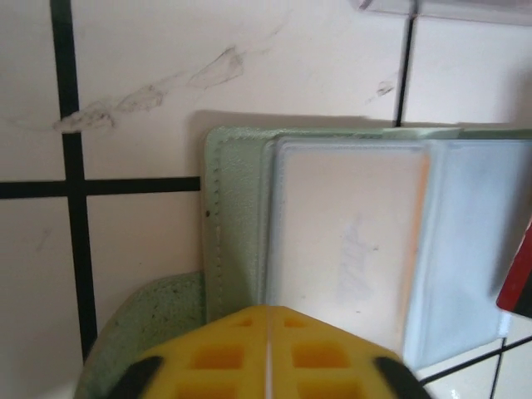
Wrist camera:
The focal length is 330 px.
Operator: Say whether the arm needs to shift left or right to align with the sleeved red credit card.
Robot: Right, as far as I can tell.
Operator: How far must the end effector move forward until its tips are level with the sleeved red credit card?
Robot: Estimated 0.043m.
